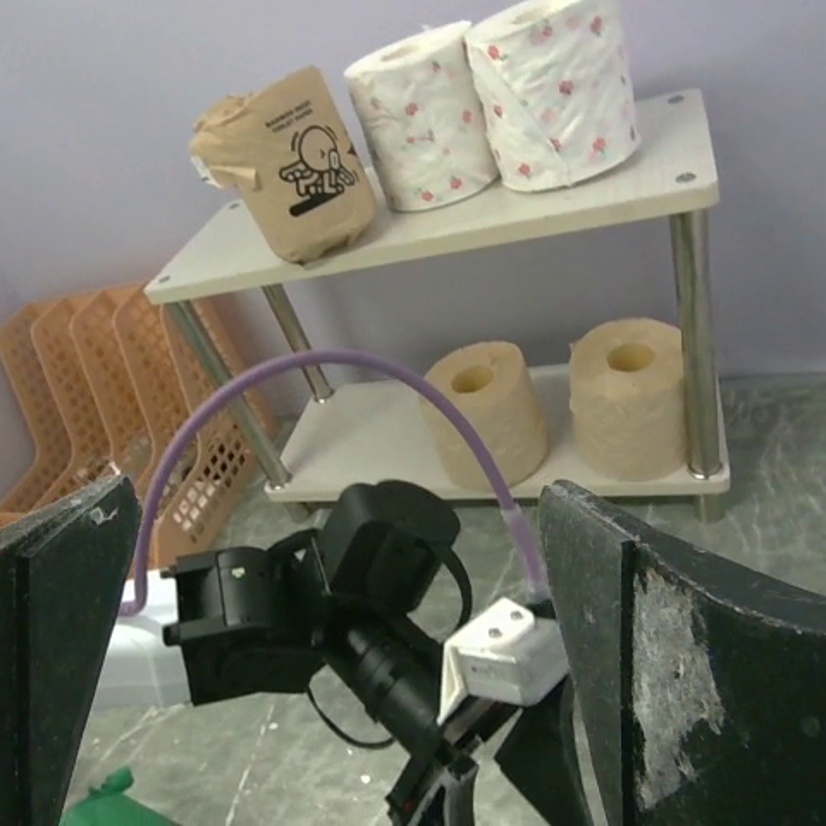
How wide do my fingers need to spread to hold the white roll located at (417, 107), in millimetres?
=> 92 mm.
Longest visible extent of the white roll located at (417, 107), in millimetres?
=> 139 mm.
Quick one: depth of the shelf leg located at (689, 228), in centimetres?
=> 46.8 cm.
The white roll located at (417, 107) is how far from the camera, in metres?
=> 0.510 m.
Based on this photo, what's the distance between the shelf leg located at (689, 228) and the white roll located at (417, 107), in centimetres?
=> 21.6 cm.
